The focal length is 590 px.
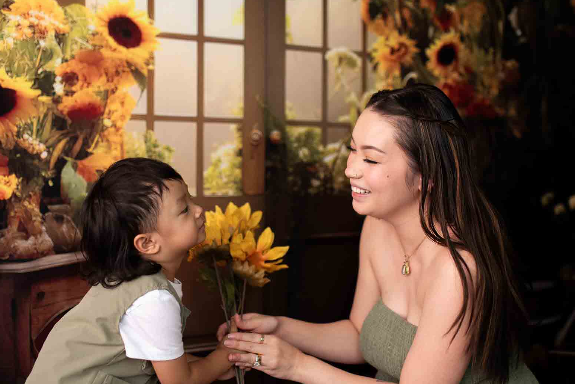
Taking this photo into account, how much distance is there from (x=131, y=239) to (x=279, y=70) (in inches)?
59.9

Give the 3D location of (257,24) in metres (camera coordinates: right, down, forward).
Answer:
(-0.13, -0.73, 2.55)

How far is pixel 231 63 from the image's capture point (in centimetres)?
250

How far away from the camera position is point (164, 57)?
2.30 metres

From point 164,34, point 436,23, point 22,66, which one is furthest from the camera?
point 436,23

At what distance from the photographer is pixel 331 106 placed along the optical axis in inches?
111

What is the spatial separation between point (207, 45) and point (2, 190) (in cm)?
100

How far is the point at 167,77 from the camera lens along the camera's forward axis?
7.61 feet

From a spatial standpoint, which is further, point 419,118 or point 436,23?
point 436,23

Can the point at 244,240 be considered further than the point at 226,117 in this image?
No

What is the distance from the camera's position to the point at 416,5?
2998 millimetres

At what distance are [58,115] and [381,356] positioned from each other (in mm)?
1340

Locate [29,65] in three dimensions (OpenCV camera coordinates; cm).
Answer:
(-85, -42, 191)

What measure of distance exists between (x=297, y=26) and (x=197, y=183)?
2.88 feet

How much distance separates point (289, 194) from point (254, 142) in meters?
0.29

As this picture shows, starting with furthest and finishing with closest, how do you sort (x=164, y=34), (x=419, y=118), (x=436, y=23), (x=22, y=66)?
(x=436, y=23)
(x=164, y=34)
(x=22, y=66)
(x=419, y=118)

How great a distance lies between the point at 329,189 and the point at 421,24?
998 mm

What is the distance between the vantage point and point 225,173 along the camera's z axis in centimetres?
252

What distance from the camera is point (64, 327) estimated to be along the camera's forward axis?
127 cm

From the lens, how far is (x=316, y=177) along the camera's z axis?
9.02ft

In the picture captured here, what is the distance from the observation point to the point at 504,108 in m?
3.17

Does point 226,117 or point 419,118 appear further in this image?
point 226,117

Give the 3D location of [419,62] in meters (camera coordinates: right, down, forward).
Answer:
(0.67, -0.66, 3.01)
